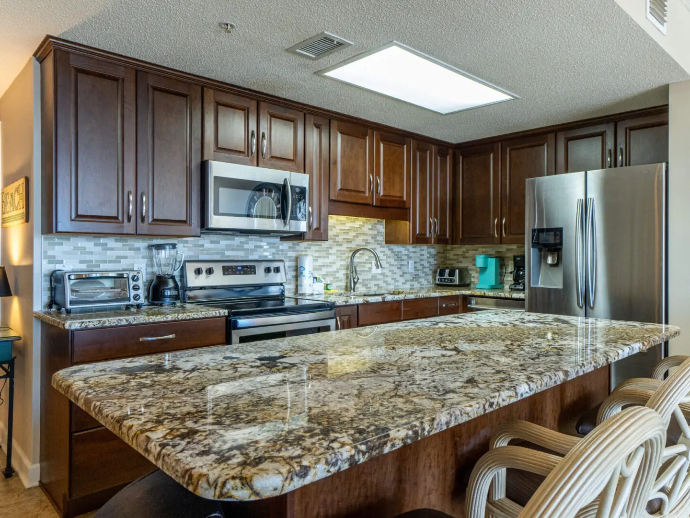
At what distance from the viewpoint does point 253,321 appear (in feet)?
8.79

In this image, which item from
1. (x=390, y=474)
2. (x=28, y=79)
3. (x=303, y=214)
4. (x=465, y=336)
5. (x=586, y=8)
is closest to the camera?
(x=390, y=474)

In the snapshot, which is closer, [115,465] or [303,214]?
[115,465]

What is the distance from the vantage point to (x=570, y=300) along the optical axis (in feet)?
10.7

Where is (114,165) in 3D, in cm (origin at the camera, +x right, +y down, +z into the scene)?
(-120, -49, 257)

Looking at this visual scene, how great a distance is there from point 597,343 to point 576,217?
6.98ft

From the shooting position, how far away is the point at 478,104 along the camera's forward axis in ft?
10.7

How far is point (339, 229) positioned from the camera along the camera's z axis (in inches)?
158

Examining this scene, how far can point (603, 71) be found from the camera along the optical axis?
8.73 ft

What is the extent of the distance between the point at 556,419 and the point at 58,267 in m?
2.50

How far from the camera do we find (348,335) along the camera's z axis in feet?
5.13

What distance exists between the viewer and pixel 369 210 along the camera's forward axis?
379 cm

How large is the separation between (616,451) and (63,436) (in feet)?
7.67

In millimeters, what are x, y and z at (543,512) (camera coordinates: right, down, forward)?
(228, 292, 556)

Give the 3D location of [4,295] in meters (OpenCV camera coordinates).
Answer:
(-1.89, 0.20, 2.76)

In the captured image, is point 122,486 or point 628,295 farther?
point 628,295

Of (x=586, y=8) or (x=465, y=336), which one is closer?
(x=465, y=336)

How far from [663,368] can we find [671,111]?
6.41 ft

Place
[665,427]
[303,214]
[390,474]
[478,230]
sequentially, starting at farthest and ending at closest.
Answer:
[478,230]
[303,214]
[390,474]
[665,427]

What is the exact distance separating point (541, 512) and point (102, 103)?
2.69 meters

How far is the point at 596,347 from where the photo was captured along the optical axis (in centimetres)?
132

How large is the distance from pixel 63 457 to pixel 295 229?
5.70ft

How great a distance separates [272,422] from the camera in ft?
2.33
